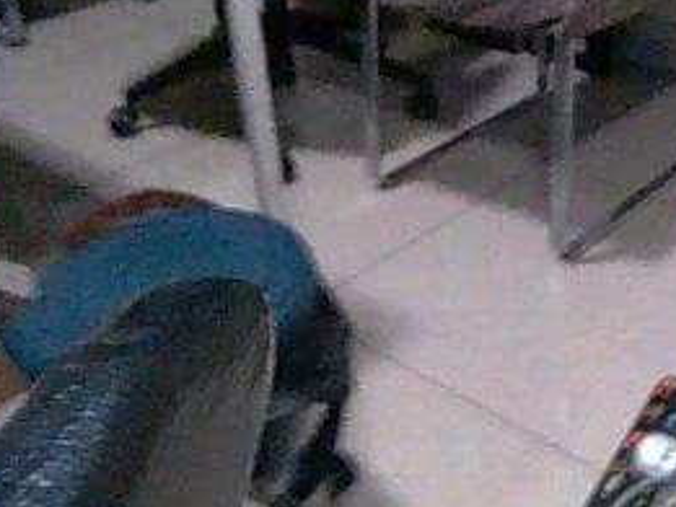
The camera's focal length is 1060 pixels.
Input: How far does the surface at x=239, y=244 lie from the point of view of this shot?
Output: 39.7 in.
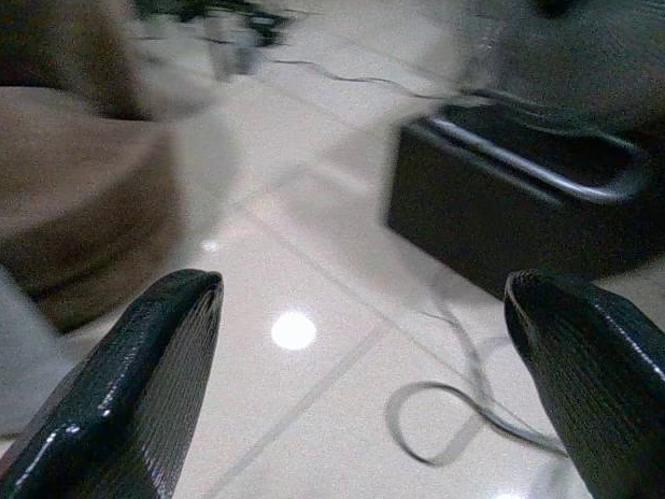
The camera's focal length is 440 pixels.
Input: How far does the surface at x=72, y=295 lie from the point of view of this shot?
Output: 34.3 in.
